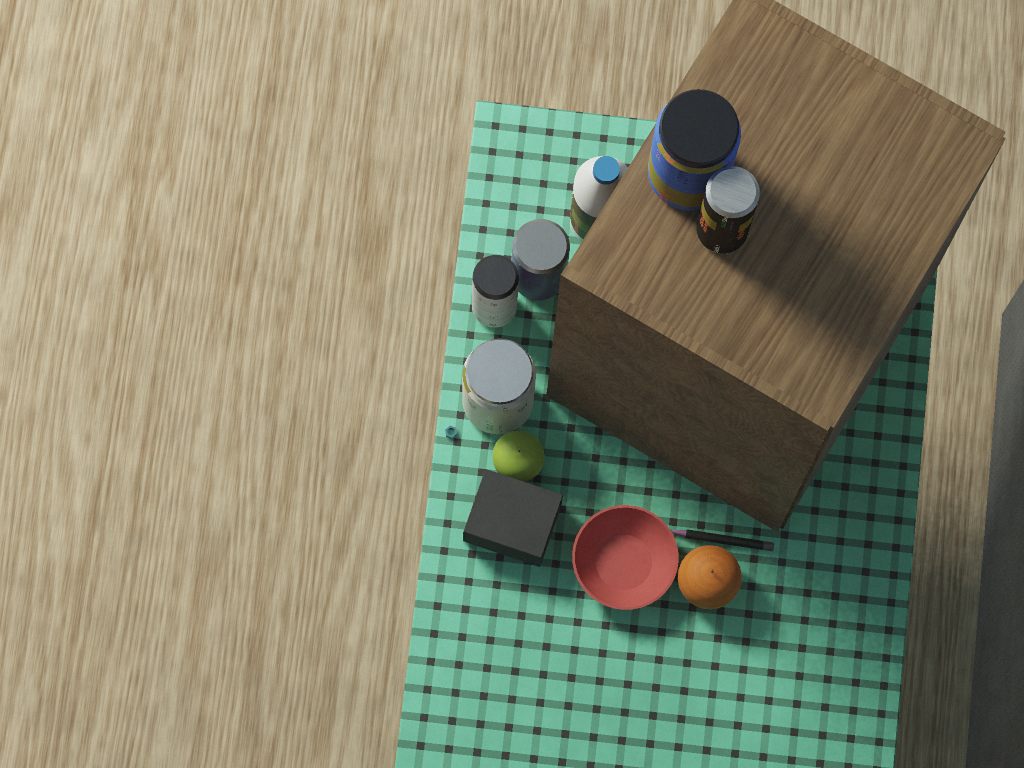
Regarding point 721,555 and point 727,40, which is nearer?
point 727,40

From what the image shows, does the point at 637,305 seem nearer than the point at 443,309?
Yes

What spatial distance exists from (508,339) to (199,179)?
2.997 feet

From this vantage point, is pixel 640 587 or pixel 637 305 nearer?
pixel 637 305

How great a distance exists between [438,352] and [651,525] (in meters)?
0.854

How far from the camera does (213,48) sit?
4657 mm

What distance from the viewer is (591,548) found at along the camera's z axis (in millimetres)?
3774

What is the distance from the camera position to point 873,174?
10.995ft

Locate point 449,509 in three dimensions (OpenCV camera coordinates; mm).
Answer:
(-72, 145, 3793)

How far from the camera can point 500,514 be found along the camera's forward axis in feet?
12.252

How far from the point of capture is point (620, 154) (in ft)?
12.795

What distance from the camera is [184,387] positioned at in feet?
14.889

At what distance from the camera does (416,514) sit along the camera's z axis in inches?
177.21

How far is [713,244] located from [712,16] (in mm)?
1436

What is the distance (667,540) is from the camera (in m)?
3.761

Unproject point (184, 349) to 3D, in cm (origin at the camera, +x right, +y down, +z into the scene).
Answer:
(-45.5, -4.8, 455.1)

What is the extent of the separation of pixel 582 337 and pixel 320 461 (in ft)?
3.571
